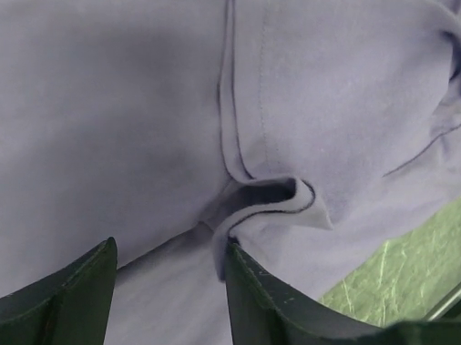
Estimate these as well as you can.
### What's the camera depth reading for the lavender cloth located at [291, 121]? Give it in m. Roughly is fine. Number only.
0.18

### Tell me the sideways distance I'd have to cover to line up with the lavender cloth. Give it in m. Roughly is fine.
0.06 to the right

